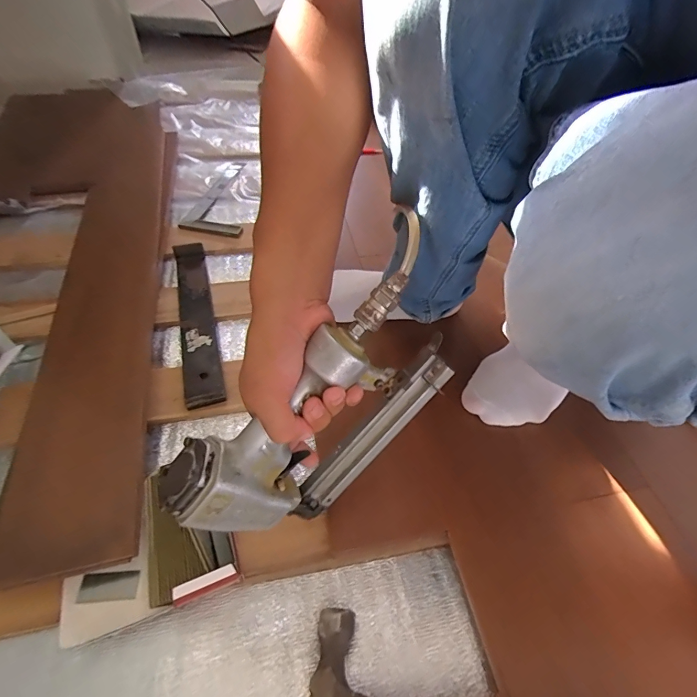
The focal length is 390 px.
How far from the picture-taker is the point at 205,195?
79.0 cm

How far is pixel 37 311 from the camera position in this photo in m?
0.572

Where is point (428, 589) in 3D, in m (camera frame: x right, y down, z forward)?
(0.080, 0.240, 0.387)

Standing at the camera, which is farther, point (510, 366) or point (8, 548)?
point (510, 366)

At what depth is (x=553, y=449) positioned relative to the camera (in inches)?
18.94

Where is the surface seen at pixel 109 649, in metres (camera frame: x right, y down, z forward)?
(-0.209, 0.263, 0.340)

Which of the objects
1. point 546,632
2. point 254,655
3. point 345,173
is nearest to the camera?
point 345,173

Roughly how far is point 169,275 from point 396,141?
0.494 meters

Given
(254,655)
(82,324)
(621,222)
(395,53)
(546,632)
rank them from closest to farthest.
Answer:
(621,222) → (395,53) → (254,655) → (546,632) → (82,324)

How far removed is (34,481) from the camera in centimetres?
40.9

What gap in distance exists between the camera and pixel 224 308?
0.600 meters

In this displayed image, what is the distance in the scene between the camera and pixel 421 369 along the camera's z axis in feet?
1.155

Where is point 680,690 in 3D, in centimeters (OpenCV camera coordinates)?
(32.0, 33.0, 37.5)

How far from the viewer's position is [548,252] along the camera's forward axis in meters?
0.166

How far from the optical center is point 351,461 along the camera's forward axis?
37.8cm

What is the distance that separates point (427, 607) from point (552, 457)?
0.764 feet

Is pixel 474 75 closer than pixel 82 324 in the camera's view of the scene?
Yes

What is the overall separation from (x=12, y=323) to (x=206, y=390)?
12.55 inches

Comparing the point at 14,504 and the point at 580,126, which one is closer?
the point at 580,126

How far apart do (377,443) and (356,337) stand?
12.2 centimetres

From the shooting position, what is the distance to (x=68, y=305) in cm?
52.7

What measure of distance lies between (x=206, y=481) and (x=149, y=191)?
3.186 ft
